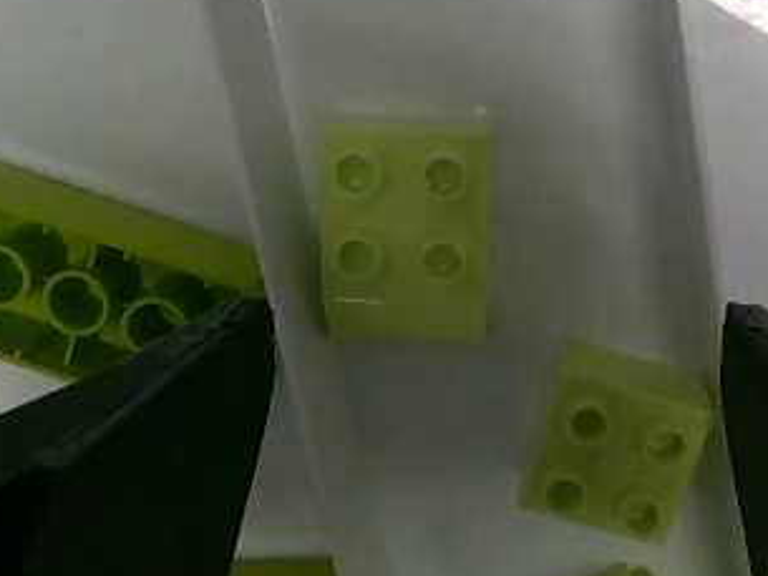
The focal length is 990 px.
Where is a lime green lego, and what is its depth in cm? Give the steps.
Pixel: (51, 277)
Opposite edges: (52, 372), (108, 200)
Size in pixels = √((108 − 52)² + (372 − 200)²) = 181 px
Actual size ≈ 3.6 cm
Depth = focal length × actual size ÷ size in pixels = 990 × 3.6 ÷ 181 = 19.7 cm
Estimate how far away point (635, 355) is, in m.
0.212
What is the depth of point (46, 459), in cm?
8.5
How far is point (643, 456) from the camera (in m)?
0.194
